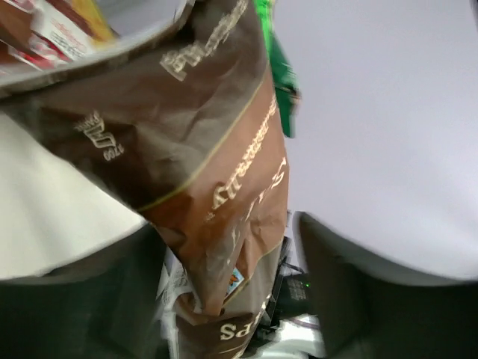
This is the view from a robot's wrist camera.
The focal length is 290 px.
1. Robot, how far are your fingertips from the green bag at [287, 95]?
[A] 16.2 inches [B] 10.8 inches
A
